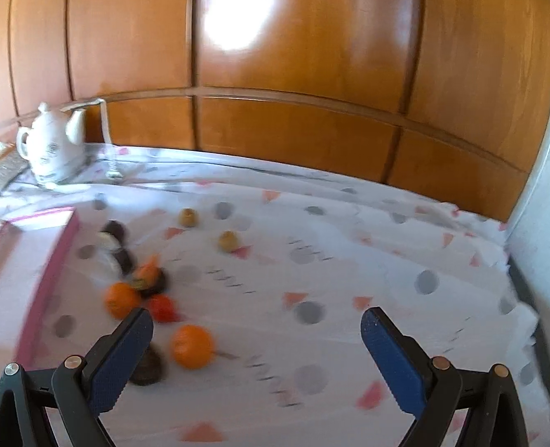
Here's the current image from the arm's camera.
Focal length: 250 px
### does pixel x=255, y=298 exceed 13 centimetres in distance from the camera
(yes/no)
Yes

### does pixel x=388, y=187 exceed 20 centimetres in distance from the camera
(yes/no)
Yes

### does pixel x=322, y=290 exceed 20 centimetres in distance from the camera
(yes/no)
Yes

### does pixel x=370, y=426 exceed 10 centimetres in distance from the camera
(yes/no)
Yes

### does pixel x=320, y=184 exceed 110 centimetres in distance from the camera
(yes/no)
No

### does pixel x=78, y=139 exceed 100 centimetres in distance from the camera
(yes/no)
No

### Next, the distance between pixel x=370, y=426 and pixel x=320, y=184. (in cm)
39.2 centimetres

